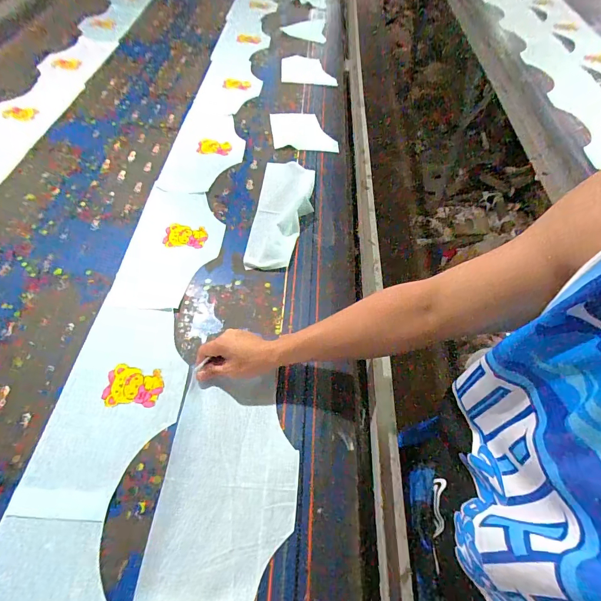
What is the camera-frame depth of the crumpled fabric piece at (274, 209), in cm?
76.9
